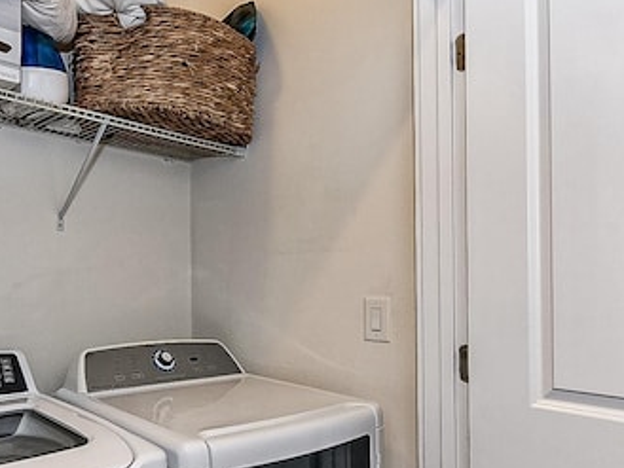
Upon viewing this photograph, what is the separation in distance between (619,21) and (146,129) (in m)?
1.17

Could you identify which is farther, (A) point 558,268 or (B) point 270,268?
(B) point 270,268

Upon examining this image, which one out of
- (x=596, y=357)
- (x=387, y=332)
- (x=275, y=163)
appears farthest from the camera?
(x=275, y=163)

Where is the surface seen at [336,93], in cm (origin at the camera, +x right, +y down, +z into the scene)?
(6, -43, 186)

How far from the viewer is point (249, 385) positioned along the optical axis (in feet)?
5.69

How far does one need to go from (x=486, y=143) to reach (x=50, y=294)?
1340 millimetres

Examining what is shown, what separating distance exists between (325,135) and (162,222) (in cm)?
71

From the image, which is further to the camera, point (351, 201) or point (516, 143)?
point (351, 201)

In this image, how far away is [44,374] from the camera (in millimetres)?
1686

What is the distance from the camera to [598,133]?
1.27 m

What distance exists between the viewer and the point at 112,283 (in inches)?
75.5

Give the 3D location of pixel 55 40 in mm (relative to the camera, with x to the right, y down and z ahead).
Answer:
(-739, -555, 1586)

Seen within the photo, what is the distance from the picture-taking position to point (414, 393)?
1.59m

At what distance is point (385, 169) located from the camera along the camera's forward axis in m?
1.73

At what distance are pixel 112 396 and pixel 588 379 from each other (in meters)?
1.15

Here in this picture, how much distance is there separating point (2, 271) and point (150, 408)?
0.69m

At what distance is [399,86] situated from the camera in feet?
5.65

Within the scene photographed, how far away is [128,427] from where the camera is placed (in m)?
1.21

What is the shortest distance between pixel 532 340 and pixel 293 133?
1006 millimetres

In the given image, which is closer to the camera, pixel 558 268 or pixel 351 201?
pixel 558 268

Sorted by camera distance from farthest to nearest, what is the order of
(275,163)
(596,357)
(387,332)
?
(275,163) > (387,332) > (596,357)

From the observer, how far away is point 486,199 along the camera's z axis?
55.3 inches

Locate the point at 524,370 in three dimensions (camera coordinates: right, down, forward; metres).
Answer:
(0.45, 0.30, 1.31)
